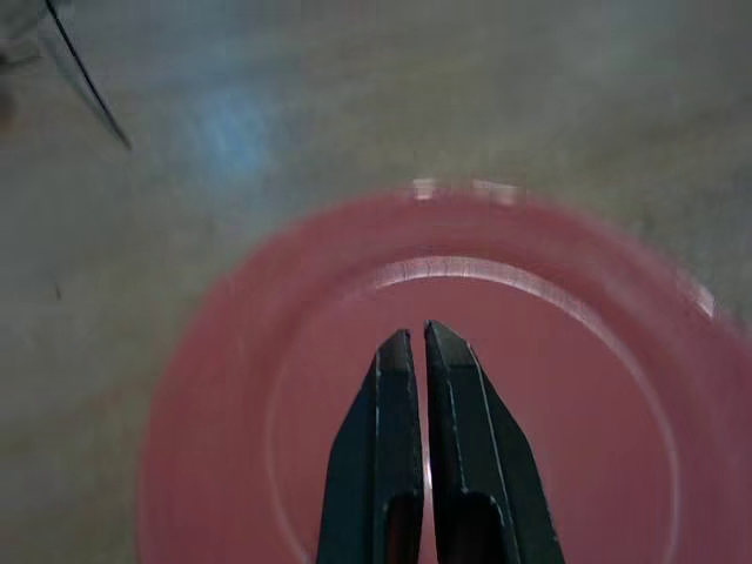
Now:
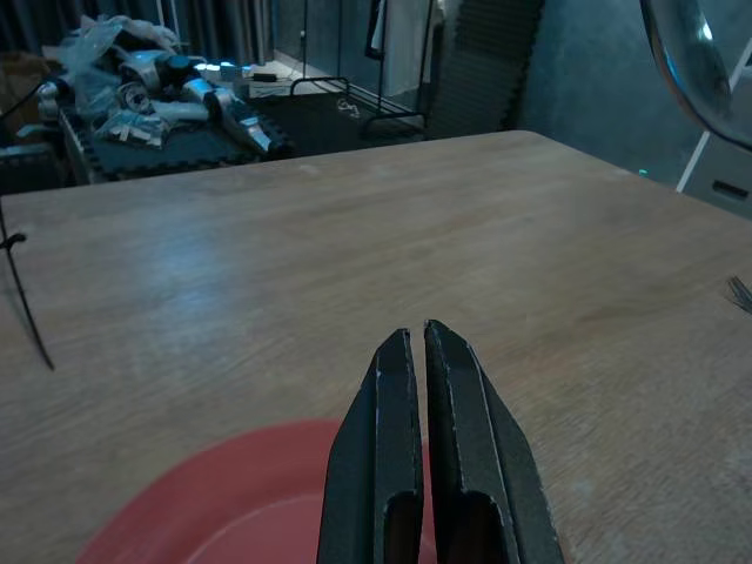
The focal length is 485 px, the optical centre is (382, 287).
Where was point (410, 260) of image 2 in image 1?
[529, 24]
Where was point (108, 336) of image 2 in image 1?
[183, 113]
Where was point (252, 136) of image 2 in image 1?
out of view
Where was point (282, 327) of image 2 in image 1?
[382, 99]
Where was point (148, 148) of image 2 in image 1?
out of view
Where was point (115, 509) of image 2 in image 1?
[226, 280]
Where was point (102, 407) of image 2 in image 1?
[191, 183]
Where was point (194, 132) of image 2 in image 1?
out of view
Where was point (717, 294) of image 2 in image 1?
out of view
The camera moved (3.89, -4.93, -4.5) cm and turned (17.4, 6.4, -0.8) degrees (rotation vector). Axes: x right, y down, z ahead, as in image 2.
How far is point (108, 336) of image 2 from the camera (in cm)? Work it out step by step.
In image 1: (183, 113)
Lens distortion: small
Corrected for the turn = (183, 113) rotated by (-17.4, -6.4, 0.8) degrees = (132, 260)
Parallax in y = 260 − 336 = -76 px
Pixels from centre = 260 − 287 = -27 px
Depth = (focal length × move down − pixels from centre × move ahead) / parallax = (485 × (-4.93) − (-27) × (-4.5)) / (-76) = (-2391.05 − 121.5) / (-76) = -2512.55 / (-76) = 33.1 cm
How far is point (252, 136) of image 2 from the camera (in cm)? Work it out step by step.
In image 1: out of view, so can't triangulate
Depth ≈ 128.3 cm
